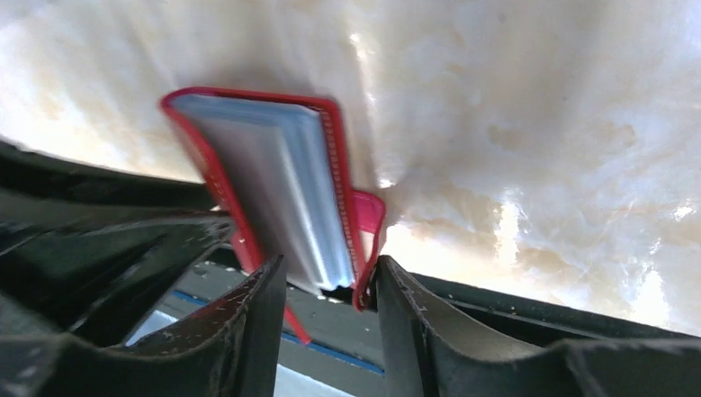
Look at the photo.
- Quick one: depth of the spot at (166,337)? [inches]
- It's 2.8 inches away.
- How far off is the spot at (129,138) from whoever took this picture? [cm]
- Roughly 22.1 centimeters from the viewpoint.
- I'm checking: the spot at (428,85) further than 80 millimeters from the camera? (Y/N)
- Y.
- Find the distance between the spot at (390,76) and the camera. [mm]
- I'd say 121 millimeters.
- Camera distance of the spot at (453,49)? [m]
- Its depth is about 0.107 meters.
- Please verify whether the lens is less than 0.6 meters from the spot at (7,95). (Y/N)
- Y.
